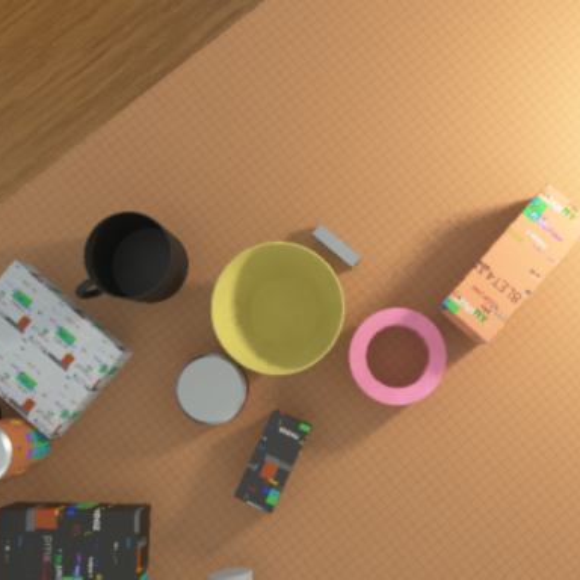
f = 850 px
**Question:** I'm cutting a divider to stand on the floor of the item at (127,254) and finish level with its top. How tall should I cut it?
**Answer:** 4 inches

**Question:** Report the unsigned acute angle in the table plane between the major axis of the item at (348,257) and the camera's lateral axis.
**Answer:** 40°

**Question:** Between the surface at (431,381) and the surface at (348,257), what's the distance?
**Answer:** 7 inches

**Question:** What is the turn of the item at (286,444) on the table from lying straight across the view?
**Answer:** 65°

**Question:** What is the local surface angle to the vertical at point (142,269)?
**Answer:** 90°

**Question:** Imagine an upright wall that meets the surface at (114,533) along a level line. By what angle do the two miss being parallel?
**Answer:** 90°

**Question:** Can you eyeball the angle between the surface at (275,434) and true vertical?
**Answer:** 90°

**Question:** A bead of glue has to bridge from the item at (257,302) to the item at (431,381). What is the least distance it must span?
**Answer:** 1 inch

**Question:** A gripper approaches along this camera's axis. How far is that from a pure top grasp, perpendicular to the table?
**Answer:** 7°

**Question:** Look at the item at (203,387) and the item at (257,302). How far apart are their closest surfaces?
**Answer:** 1 inch

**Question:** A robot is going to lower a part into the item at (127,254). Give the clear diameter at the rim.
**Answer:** 4 inches

